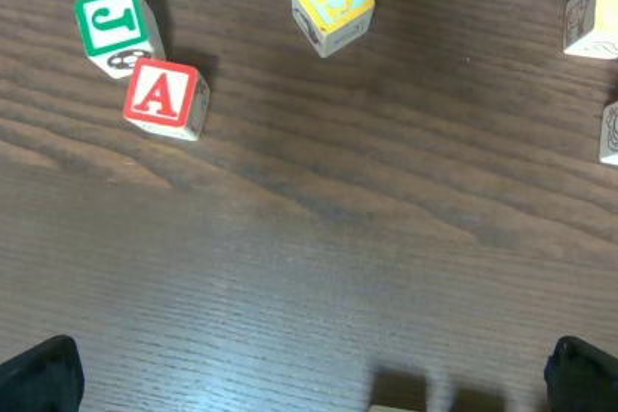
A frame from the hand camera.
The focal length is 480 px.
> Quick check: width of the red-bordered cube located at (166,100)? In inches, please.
1.4 in
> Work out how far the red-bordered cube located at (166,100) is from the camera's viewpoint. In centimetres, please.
22.3 cm
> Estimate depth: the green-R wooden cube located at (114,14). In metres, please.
0.226 m
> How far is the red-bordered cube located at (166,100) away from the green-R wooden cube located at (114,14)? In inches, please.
1.9 in
